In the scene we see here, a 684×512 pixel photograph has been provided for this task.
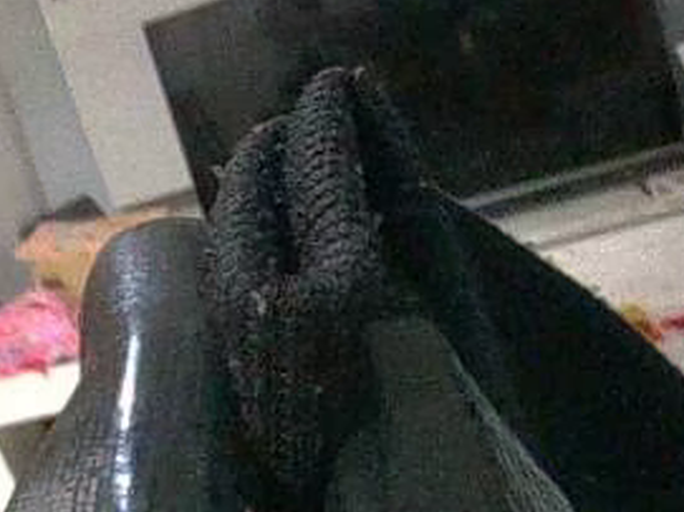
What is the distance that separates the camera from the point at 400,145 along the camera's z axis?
96 mm

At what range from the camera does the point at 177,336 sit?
69 mm

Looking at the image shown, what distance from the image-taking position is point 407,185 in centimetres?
9.1

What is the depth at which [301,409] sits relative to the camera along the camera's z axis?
0.212ft

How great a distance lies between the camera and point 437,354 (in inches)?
2.71

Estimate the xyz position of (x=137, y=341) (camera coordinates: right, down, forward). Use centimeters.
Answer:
(-1.4, 0.6, 6.8)

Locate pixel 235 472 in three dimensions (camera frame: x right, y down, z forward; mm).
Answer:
(-7, 13, 62)

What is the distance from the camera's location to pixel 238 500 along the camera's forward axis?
0.198ft

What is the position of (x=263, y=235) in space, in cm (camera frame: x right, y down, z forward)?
(-0.6, -0.2, 7.6)

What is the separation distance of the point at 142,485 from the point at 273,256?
0.021 m

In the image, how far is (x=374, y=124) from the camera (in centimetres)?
9.7

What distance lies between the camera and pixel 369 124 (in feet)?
0.317

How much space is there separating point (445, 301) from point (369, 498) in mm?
28

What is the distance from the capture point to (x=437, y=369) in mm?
68
